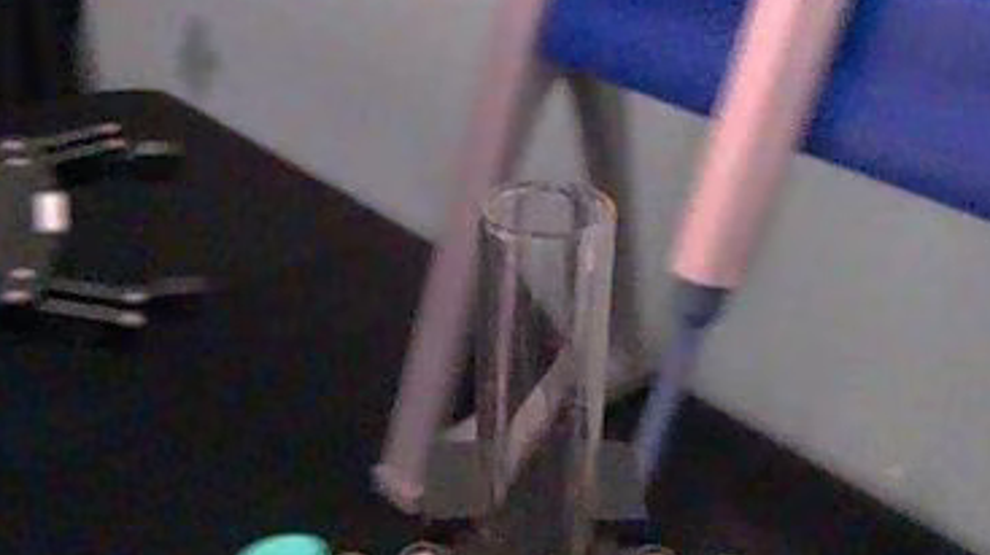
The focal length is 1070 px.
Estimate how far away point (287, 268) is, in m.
0.660
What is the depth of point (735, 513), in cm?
47.6
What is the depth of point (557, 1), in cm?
41.8
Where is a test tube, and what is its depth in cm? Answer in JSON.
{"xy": [546, 265], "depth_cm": 12.5}
